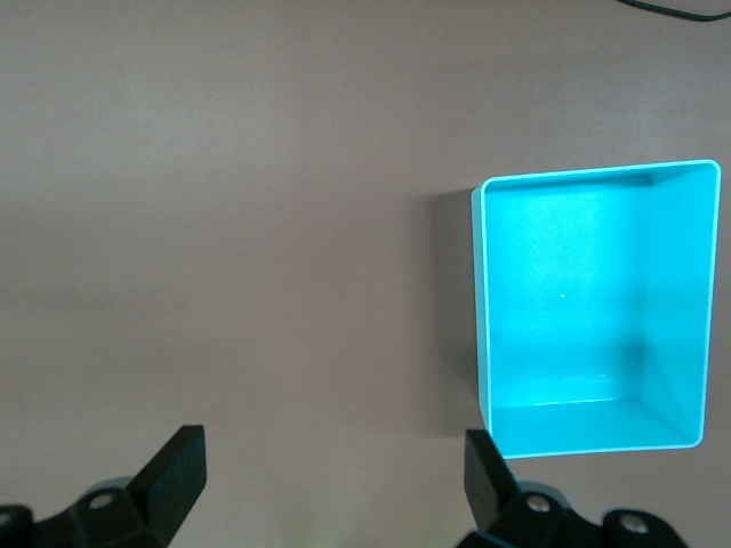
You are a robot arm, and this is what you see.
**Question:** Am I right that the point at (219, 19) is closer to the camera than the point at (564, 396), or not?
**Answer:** Yep.

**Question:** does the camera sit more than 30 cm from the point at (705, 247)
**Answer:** Yep.

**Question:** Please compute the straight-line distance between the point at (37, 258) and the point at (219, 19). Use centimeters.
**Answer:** 36.3

